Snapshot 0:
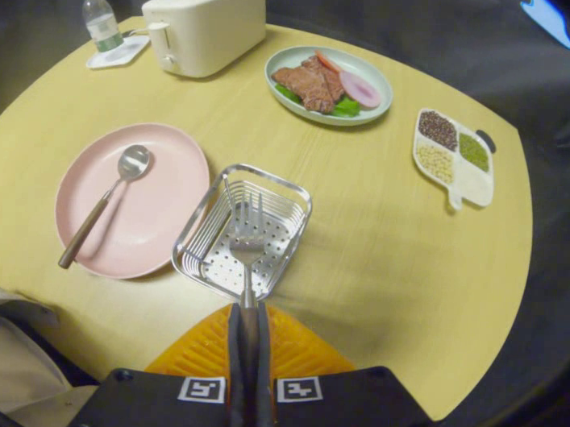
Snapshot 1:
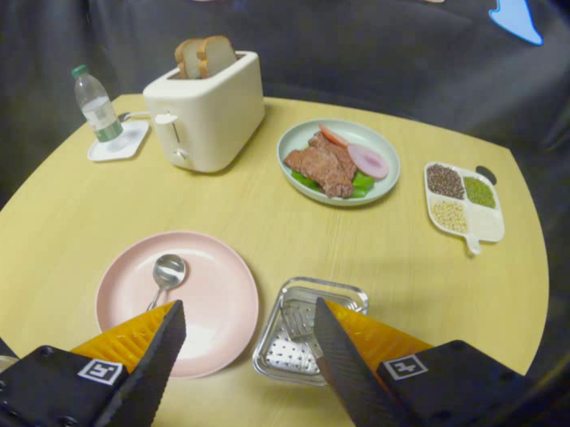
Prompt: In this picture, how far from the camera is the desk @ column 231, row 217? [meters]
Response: approx. 0.378 m

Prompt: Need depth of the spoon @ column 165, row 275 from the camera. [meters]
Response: approx. 0.303 m

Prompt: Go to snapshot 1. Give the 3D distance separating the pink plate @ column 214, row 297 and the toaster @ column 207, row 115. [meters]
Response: approx. 0.275 m

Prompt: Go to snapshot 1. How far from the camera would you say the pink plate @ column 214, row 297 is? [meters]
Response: approx. 0.298 m

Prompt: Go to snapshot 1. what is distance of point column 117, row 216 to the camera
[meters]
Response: approx. 0.377 m

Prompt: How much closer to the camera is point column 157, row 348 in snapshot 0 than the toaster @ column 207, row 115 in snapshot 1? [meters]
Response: 0.093 m

